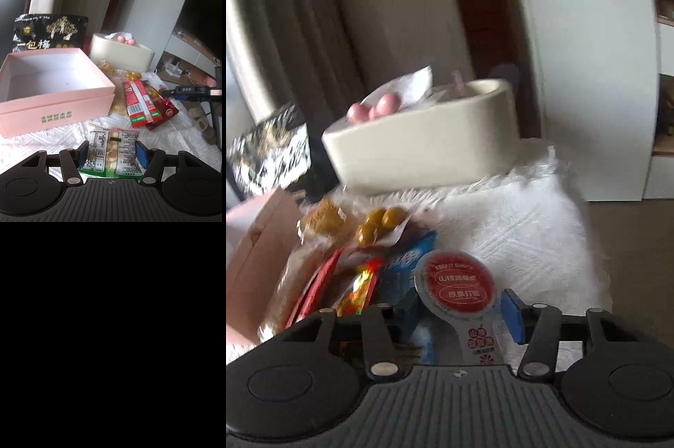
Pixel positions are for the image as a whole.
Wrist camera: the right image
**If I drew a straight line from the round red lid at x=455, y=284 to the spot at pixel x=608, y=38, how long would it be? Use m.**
Looks like 0.861 m.

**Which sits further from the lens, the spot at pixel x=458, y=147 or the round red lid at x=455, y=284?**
I'd go with the spot at pixel x=458, y=147.

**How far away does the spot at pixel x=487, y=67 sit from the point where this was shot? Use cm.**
About 86.4 cm.

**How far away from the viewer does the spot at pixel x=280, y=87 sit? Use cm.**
The depth is 36.8 cm.

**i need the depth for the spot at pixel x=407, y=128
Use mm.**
248 mm or so.

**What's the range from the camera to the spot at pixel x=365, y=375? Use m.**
About 0.054 m.

